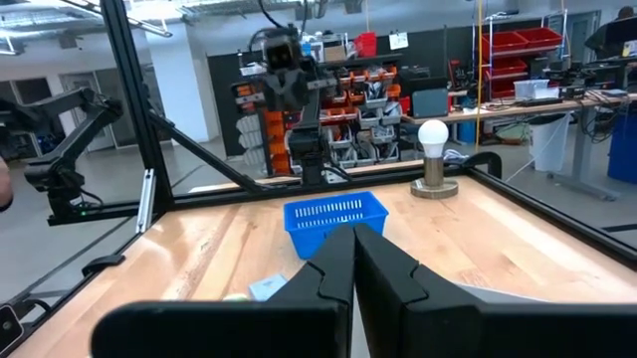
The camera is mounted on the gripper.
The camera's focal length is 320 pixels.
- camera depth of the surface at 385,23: 442 cm
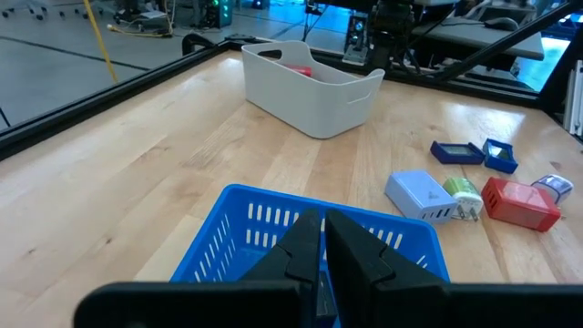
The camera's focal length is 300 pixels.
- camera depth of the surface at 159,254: 24 cm
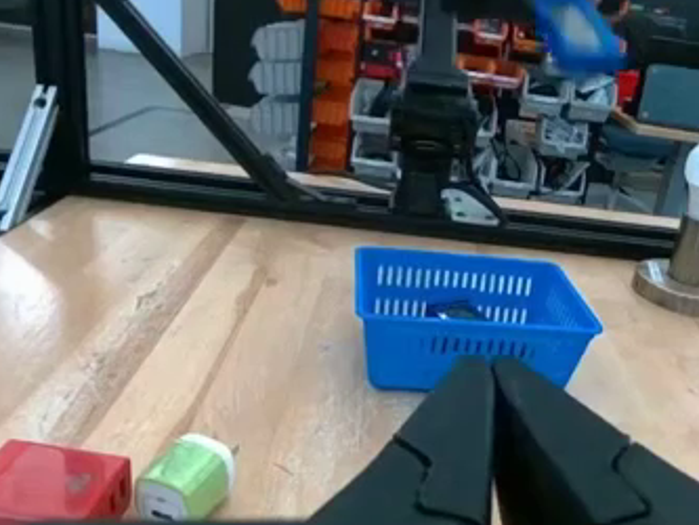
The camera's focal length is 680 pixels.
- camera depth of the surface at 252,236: 66 cm
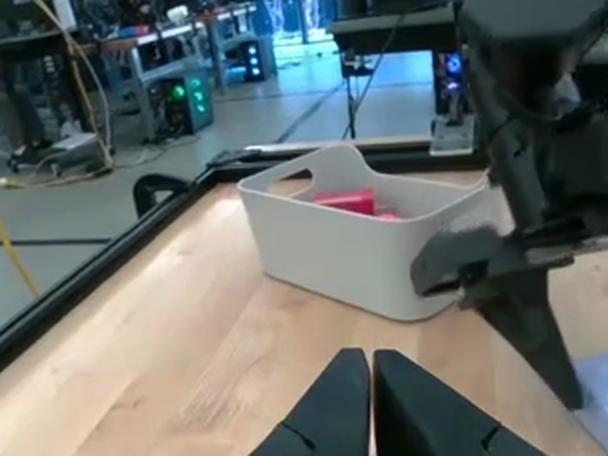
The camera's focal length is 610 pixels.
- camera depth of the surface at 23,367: 45 cm
